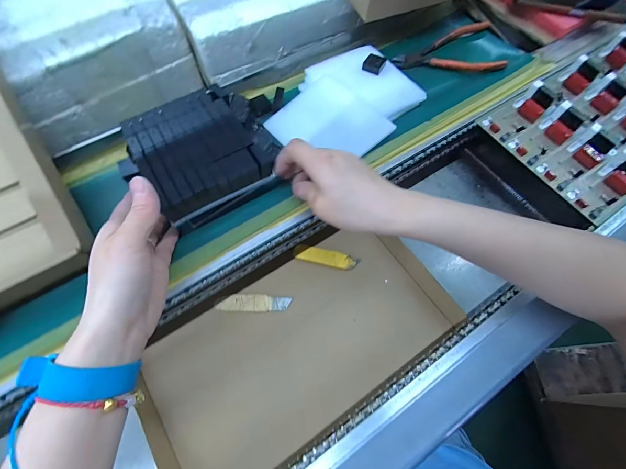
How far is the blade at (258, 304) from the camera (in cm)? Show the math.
Edges: (218, 303), (291, 302)
Real size across the view: about 9.5 cm
Apparent size = sqrt((291 - 218)^2 + (303 - 302)^2) = 73 px
Focal length: about 300 px
Distance from the camera = focal length * real size / apparent size = 300 * 9.5 / 73 = 39.0 cm
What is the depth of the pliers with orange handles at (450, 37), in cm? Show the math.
Edges: (391, 59), (507, 64)
Real size across the view: about 17.0 cm
Apparent size = sqrt((507 - 391)^2 + (64 - 59)^2) = 116 px
Distance from the camera = focal length * real size / apparent size = 300 * 17.0 / 116 = 44.0 cm
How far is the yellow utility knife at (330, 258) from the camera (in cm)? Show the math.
Edges: (295, 250), (356, 264)
Real size across the view: about 8.8 cm
Apparent size = sqrt((356 - 295)^2 + (264 - 250)^2) = 63 px
Distance from the camera = focal length * real size / apparent size = 300 * 8.8 / 63 = 41.9 cm
